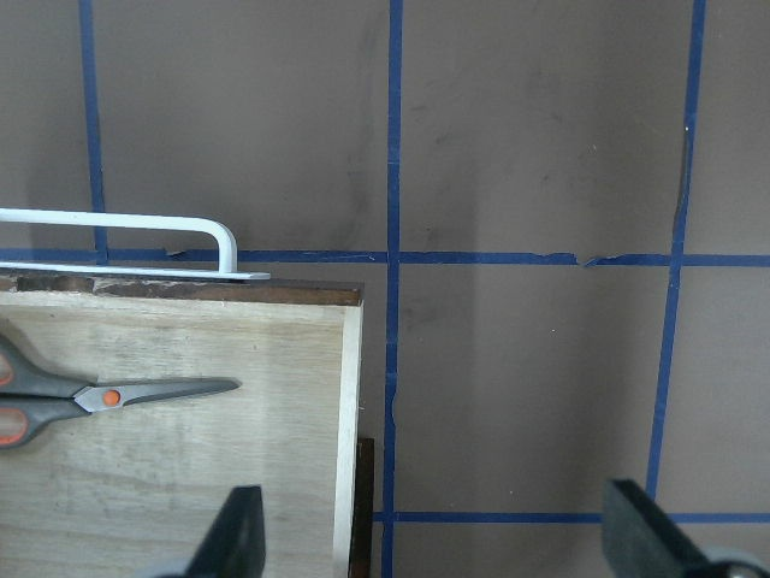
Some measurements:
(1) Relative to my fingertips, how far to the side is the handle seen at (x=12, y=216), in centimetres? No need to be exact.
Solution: 23 cm to the left
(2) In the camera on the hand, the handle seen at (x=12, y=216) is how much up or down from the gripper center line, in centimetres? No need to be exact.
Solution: 9 cm up
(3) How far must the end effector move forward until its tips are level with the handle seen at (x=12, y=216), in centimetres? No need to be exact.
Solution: 17 cm
